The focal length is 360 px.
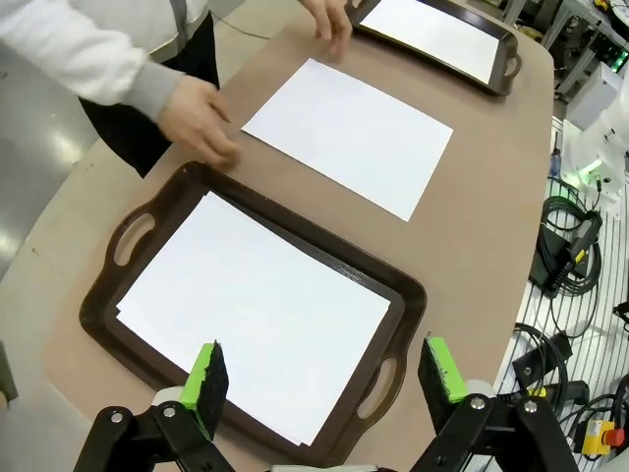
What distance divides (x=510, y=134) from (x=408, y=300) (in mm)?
402

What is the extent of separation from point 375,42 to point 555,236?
0.574 metres

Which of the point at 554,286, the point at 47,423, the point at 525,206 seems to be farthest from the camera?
the point at 47,423

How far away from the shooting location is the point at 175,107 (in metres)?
0.407

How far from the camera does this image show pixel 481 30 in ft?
2.291

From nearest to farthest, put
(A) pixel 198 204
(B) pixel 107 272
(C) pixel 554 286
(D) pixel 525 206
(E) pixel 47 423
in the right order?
(B) pixel 107 272, (A) pixel 198 204, (D) pixel 525 206, (C) pixel 554 286, (E) pixel 47 423

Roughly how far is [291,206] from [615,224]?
2.904 ft

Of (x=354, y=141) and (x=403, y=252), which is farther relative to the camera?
(x=354, y=141)

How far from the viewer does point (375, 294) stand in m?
0.457

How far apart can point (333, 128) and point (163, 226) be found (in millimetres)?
304

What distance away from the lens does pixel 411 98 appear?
1.946ft

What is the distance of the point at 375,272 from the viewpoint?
458mm

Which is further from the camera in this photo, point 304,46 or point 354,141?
point 304,46

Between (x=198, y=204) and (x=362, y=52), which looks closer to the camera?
(x=198, y=204)

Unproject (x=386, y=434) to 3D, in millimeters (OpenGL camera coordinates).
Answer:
(94, -249, -395)

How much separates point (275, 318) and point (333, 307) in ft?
0.247

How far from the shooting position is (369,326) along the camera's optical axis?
44.1 cm

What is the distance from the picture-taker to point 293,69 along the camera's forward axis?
599mm

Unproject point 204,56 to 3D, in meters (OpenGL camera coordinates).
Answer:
(-0.242, 0.405, -0.699)

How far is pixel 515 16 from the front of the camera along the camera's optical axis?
159.8 cm

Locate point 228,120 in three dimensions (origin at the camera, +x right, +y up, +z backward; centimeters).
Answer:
(-12.6, 17.5, -50.1)

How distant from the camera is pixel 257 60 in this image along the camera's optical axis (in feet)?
1.982

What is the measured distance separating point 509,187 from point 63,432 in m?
1.762
